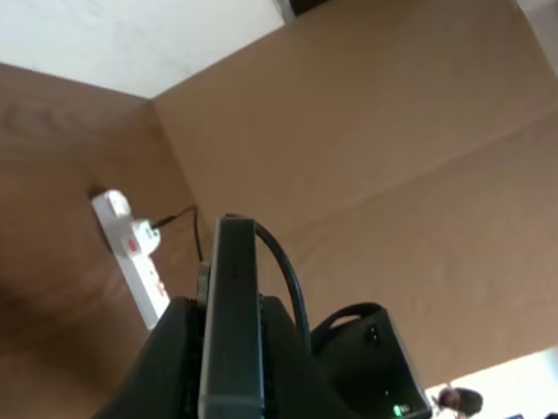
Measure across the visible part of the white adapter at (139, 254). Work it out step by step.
Physical span: about 6.1 cm
Opposite edges: (118, 264), (156, 247)
Span in the image = sqrt((156 - 118)^2 + (264 - 247)^2) = 42 px
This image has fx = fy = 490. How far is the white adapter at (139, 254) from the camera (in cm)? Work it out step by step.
Distance from the camera = focal length * physical span / span in the image = 490 * 6.1 / 42 = 71.2 cm
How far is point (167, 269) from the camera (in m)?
0.850
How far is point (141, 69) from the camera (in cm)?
93.7
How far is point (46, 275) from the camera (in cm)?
55.9
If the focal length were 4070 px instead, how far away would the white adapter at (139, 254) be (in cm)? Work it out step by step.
Distance from the camera = focal length * physical span / span in the image = 4070 * 6.1 / 42 = 591.1 cm
